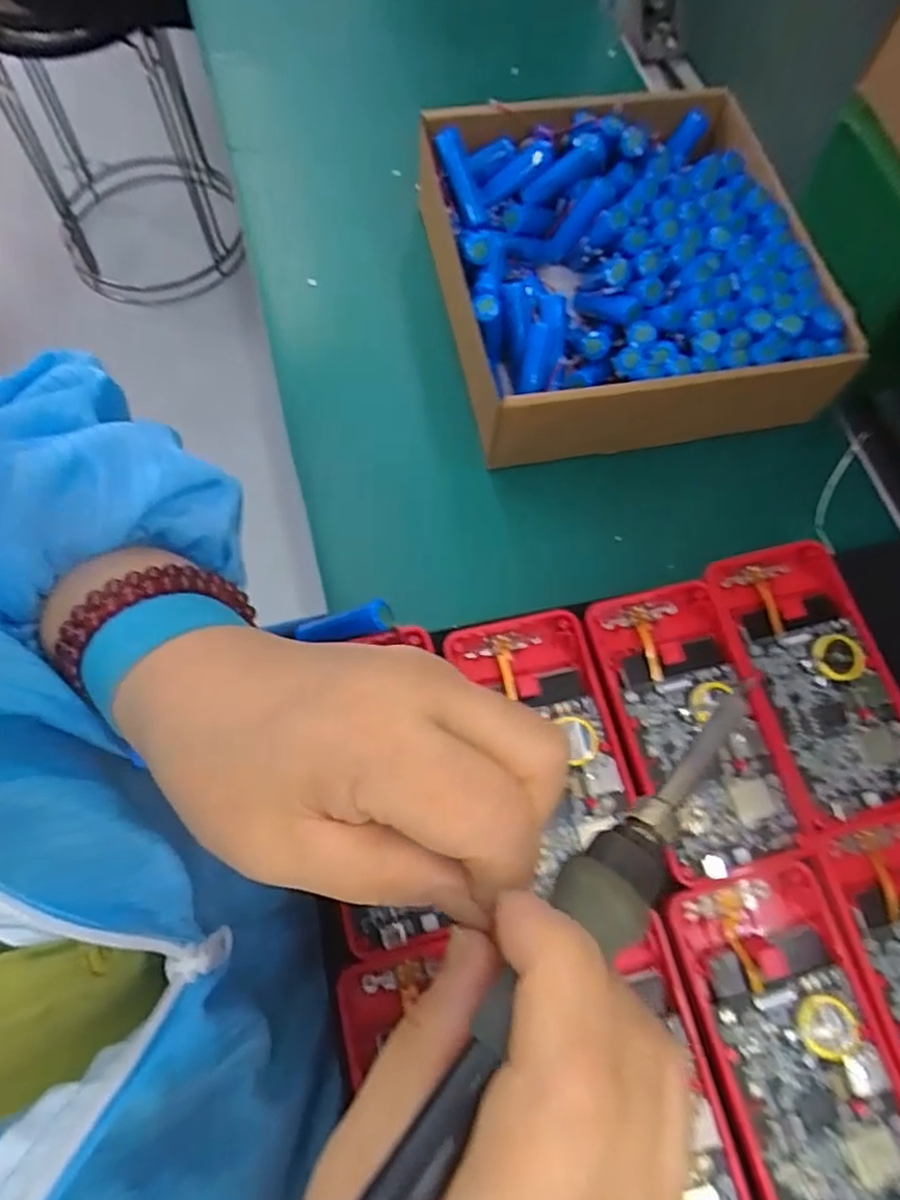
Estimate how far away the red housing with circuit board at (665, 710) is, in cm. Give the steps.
Edge pixels: (644, 591), (743, 868)
True size ≈ 12.8 cm
Apparent size = √((743 - 644)² + (868 - 591)²) = 294 px
Focal length ≈ 690 px
Distance = focal length × true size / apparent size = 690 × 12.8 / 294 = 30.0 cm
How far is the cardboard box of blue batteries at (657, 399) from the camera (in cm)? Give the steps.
Edge pixels: (444, 304), (852, 307)
True size ≈ 22.4 cm
Apparent size = √((852 - 444)² + (307 - 304)²) = 408 px
Distance = focal length × true size / apparent size = 690 × 22.4 / 408 = 37.9 cm
